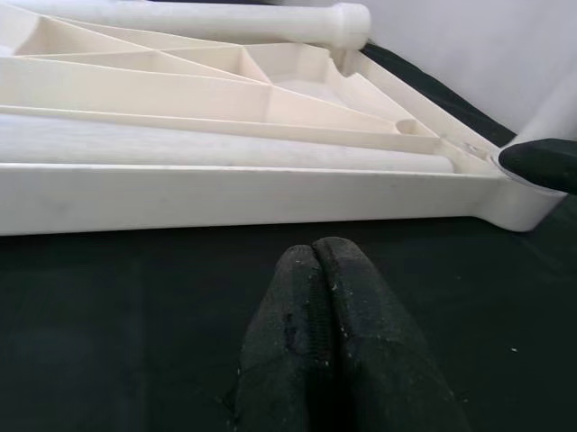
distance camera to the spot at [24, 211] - 163 mm.
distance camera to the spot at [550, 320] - 209 mm.
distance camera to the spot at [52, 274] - 162 mm.
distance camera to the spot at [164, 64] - 286 mm.
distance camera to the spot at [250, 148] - 206 mm.
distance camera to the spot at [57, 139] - 166 mm.
